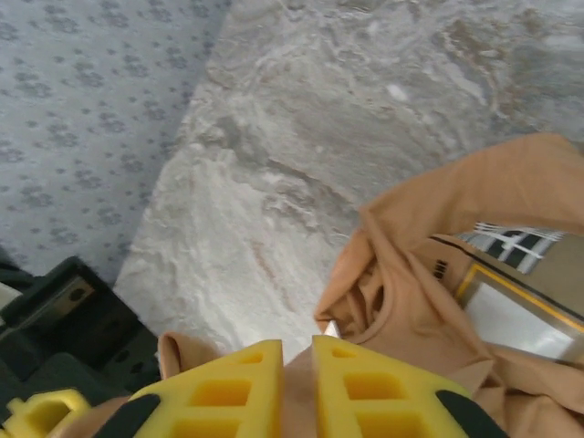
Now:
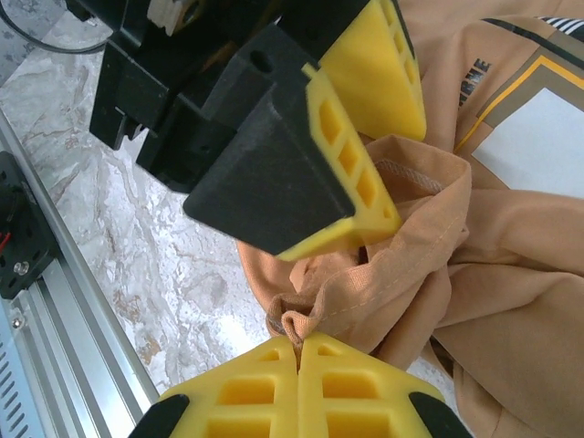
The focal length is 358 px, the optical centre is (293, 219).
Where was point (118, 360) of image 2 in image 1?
out of view
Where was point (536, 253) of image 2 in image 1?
[516, 393]
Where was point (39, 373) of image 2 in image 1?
out of view
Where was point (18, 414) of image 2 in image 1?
out of view
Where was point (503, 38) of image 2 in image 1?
[449, 249]
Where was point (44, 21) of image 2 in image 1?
[124, 228]
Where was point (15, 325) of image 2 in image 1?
out of view
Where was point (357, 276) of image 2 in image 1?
out of view
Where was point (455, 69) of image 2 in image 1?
[428, 268]
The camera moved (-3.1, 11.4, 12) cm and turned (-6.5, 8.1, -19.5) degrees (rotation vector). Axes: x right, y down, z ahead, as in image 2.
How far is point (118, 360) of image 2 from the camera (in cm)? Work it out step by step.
Same point in image 1: out of view, so can't triangulate
Estimated depth ≈ 26.6 cm
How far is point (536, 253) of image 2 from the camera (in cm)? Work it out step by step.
Same point in image 1: (516, 393)
Lens distortion: small
Corrected for the turn = (516, 393) rotated by (6.5, -8.1, 19.5) degrees = (388, 385)
Disparity in x = 388 - 536 = -148 px
Pixels from centre = 388 - 293 = 95 px
Depth = (focal length × move right - pixels from centre × move ahead) / disparity = (358 × (-3.1) - 95 × 12) / (-148) = (-1109.8 - 1140) / (-148) = -2249.8 / (-148) = 15.2 cm
